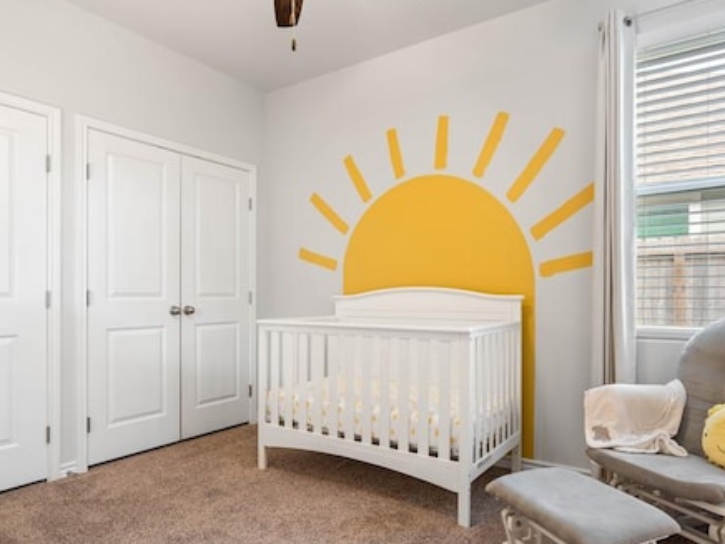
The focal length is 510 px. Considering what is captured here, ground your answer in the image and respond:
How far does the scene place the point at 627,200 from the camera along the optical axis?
2353 mm

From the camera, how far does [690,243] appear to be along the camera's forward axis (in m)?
2.37

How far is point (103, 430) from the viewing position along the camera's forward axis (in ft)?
9.81

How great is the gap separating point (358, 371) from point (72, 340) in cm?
161

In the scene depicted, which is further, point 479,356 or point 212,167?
point 212,167

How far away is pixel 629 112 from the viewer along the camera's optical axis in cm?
239

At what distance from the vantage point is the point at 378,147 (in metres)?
3.38

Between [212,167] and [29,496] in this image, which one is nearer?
[29,496]

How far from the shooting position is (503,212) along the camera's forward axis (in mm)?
2862

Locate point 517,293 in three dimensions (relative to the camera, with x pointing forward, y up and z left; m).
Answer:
(2.79, -0.12, -0.87)

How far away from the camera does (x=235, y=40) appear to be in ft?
10.7

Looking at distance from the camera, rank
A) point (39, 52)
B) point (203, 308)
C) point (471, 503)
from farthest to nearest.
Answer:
point (203, 308) > point (39, 52) > point (471, 503)

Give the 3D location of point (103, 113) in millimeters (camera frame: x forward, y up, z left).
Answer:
(3051, 897, 1469)

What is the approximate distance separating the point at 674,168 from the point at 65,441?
3.45m

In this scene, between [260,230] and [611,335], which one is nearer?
[611,335]

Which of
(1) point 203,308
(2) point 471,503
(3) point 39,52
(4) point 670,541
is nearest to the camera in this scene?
(4) point 670,541

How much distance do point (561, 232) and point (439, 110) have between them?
1.06m

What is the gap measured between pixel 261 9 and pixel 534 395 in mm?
2571

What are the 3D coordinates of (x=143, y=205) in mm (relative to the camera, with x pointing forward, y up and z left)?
(3229, 402, 1330)

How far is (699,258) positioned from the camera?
7.69 feet

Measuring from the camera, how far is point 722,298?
2.27 meters

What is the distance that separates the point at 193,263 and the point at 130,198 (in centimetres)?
56

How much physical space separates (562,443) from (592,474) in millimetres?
231
